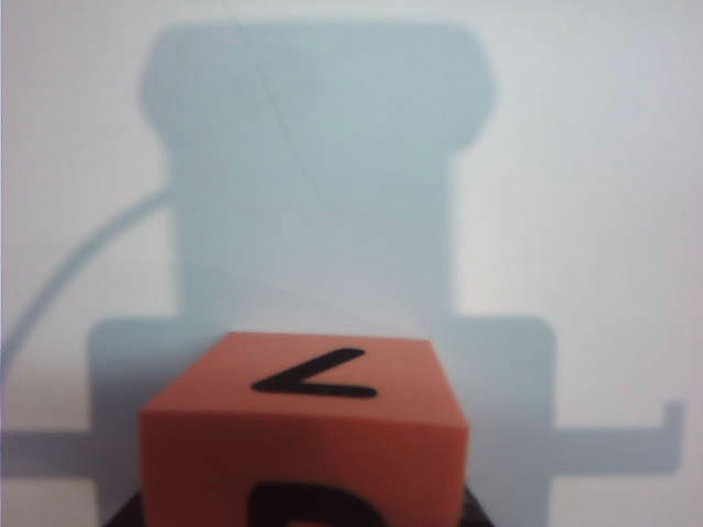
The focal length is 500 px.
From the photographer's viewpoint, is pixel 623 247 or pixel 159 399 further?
pixel 623 247

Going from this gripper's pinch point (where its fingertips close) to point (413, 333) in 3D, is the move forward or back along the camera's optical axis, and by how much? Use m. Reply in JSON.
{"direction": "forward", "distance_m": 0.032}

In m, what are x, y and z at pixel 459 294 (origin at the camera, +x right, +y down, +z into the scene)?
(0.026, 0.008, 0.127)

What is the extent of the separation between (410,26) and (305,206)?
0.164ft

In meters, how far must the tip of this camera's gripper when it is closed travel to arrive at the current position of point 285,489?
0.022

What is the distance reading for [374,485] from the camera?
0.074 m

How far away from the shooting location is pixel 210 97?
122 mm

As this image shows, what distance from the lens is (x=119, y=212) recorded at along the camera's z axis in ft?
0.406

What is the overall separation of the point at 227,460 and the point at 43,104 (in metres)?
0.100

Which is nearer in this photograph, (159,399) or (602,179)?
(159,399)

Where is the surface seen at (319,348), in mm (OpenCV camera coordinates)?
(-9, 20, 114)

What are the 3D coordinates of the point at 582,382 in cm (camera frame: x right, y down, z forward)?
(5.8, 3.1, 13.0)

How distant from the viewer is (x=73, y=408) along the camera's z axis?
5.05 inches

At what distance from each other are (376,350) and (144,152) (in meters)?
0.074

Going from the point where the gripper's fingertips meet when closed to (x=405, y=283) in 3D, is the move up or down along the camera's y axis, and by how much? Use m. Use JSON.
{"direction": "up", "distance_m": 0.032}

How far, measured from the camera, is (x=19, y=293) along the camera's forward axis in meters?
0.125

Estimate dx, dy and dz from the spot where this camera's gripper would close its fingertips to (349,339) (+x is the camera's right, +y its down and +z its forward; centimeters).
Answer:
(0.7, -1.8, 2.8)

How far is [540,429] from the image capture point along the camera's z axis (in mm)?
131

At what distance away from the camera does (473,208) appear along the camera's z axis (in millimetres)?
125

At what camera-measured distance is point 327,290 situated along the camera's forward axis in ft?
0.415

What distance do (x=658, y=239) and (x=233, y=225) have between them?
0.107m

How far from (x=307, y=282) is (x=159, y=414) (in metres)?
0.058

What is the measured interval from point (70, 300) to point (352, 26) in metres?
0.097

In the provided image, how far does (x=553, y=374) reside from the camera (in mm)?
130
